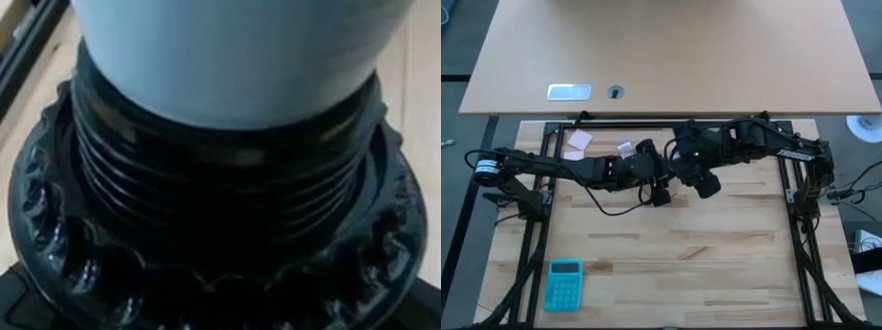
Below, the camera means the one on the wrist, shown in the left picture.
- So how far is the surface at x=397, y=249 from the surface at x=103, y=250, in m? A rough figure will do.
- ~0.04 m
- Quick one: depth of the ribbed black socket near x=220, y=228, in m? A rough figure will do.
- ~0.06 m
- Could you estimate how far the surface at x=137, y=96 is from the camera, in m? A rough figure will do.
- ~0.06 m
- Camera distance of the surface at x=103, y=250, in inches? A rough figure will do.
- ~3 in
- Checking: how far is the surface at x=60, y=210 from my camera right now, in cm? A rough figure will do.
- ~7 cm
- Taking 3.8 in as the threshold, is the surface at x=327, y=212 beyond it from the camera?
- no
